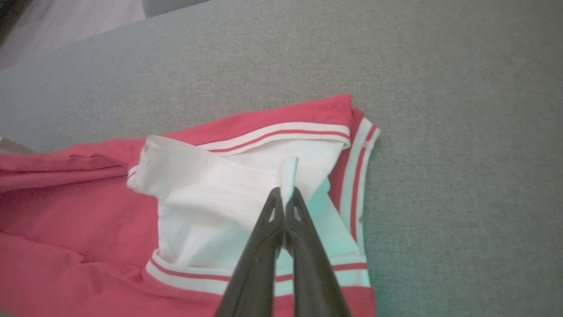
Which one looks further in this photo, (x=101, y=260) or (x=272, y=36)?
(x=272, y=36)

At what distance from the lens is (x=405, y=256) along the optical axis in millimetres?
143

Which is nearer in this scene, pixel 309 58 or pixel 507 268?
pixel 507 268

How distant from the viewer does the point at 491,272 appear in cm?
13.2

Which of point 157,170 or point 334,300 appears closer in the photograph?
point 334,300

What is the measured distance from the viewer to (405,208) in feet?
0.496

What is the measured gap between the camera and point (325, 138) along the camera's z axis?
14.3 cm

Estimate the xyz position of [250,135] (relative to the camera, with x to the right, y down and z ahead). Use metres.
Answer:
(-0.023, -0.030, 0.161)

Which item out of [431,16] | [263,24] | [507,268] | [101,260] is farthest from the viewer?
[263,24]

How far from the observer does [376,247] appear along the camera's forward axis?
148mm

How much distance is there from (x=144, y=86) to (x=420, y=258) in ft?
1.014

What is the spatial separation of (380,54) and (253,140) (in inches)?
5.73

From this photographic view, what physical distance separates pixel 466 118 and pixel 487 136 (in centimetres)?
2.0

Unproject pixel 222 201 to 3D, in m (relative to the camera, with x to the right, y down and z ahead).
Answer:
(-0.037, 0.016, 0.136)

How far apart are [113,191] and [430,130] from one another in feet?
0.906

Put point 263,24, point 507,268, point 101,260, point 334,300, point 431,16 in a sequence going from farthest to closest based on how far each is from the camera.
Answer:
point 263,24 > point 431,16 > point 101,260 > point 507,268 > point 334,300

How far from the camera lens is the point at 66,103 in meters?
0.269

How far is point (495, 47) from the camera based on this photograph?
18.1cm

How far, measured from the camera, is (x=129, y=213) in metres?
0.187

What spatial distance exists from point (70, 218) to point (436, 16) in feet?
1.321

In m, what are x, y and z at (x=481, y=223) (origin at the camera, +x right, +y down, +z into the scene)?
(0.133, 0.031, 0.140)

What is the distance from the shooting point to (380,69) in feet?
0.624

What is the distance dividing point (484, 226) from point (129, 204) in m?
0.273
